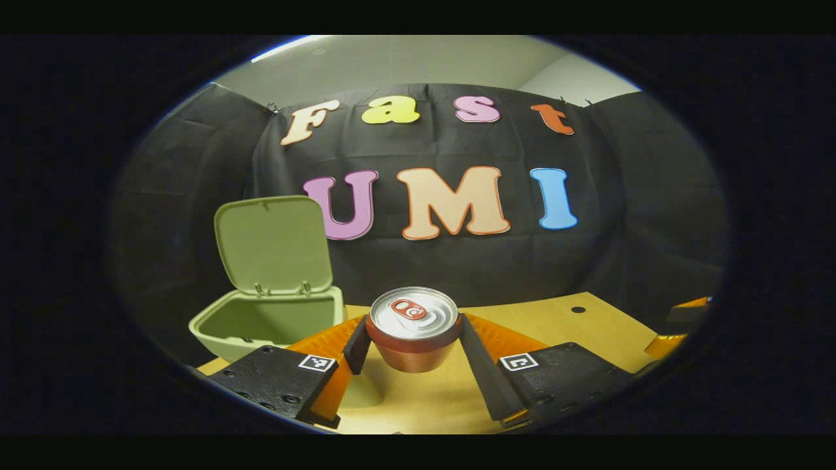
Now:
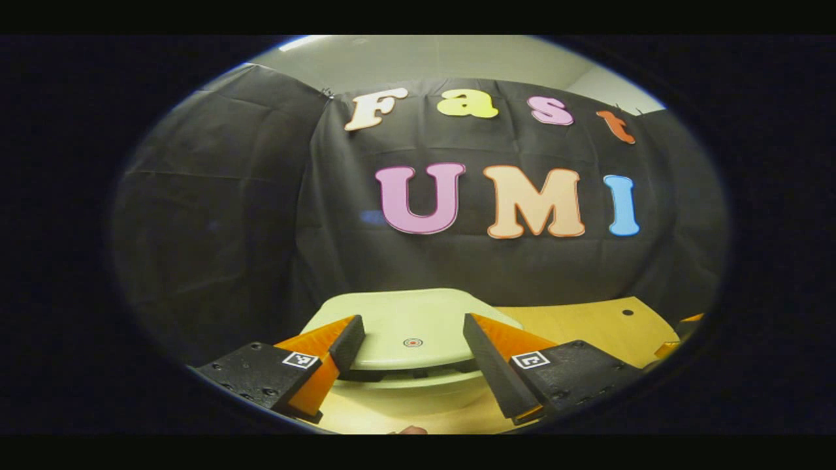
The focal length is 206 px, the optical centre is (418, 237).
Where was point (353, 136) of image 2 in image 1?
[287, 150]
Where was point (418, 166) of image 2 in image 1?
[338, 175]
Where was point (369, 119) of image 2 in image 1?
[302, 132]
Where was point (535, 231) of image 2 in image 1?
[453, 230]
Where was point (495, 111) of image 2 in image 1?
[416, 115]
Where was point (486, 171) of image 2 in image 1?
[399, 175]
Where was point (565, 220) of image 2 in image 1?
[486, 217]
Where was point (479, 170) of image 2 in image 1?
[393, 174]
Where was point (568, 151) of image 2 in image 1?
[489, 148]
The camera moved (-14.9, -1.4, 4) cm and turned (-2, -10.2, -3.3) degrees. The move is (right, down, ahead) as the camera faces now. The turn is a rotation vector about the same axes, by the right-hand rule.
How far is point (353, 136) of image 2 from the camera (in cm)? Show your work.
Match in image 1: (287, 150)
Lens distortion: too large to triangulate
Estimated depth ≈ 73.1 cm
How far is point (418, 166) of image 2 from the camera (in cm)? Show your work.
Match in image 1: (338, 175)
Lens distortion: too large to triangulate
Estimated depth ≈ 65.9 cm
